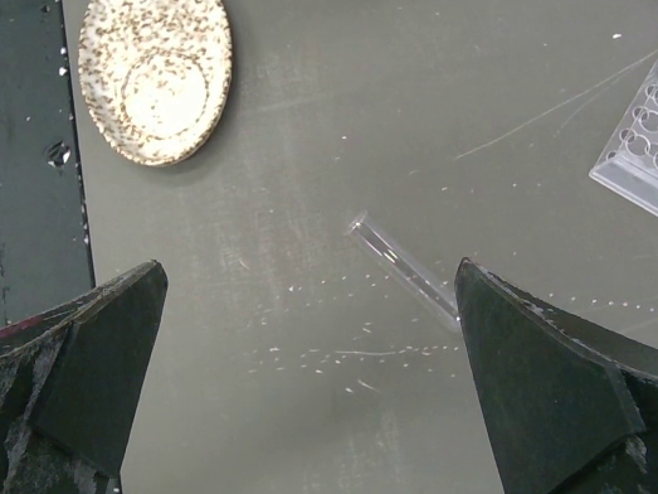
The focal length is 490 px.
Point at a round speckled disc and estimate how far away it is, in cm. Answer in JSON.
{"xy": [155, 42], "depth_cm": 36.7}
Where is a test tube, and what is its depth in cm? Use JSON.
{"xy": [399, 262], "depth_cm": 33.3}
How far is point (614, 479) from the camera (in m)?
0.07
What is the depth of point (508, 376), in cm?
11.0
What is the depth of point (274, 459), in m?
0.31
